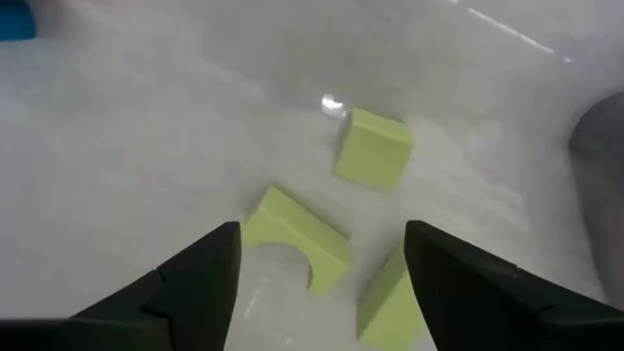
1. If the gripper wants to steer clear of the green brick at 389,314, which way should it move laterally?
left
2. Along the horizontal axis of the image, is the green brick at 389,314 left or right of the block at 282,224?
right
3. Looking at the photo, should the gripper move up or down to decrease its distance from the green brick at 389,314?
down
